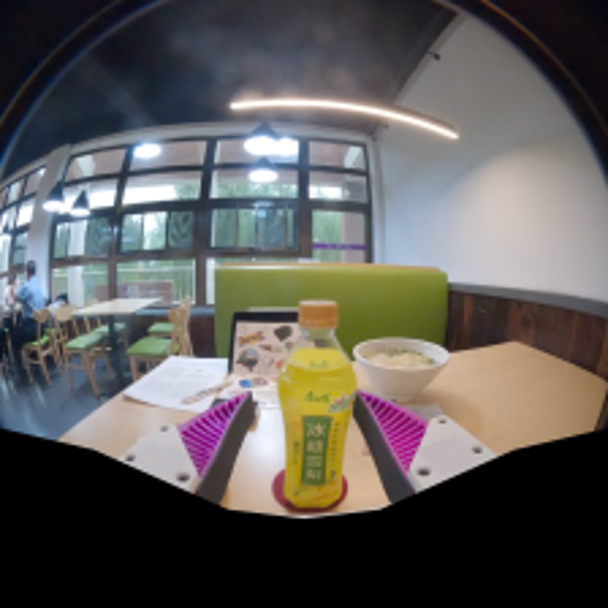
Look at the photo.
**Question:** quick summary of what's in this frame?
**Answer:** A gripper is positioned around a bottled drink on a restaurant table, with a bowl of food, papers and a sticker-covered laptop behind it and large windows in the background.

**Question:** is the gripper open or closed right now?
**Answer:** The gripper is open, with its two fingers apart on either side of the bottle.

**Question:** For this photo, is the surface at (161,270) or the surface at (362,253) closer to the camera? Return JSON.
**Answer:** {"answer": "surface at (161,270)"}

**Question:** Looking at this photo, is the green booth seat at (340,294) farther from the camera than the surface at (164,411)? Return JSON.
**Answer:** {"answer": true}

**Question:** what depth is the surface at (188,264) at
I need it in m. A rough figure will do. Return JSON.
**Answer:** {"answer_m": 2.8}

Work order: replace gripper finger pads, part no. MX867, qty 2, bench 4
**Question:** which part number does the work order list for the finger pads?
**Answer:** The part number listed is MX867.

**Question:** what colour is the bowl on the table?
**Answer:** The bowl is white.

